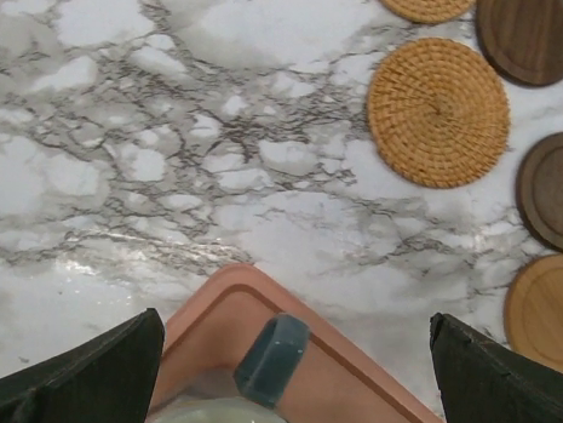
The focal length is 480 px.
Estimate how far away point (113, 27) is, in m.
0.301
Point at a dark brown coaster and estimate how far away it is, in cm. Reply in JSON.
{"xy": [528, 11], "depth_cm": 34.9}
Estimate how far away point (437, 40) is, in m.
0.335
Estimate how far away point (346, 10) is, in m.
0.329
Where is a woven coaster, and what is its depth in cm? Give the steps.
Pixel: (437, 107)
Edge pixels: (438, 39), (438, 187)
Apparent size = 187 - 39 = 148 px
Real size ≈ 10.6 cm
Depth = focal length · real size / apparent size = 480 · 10.6 / 148 = 34.4 cm
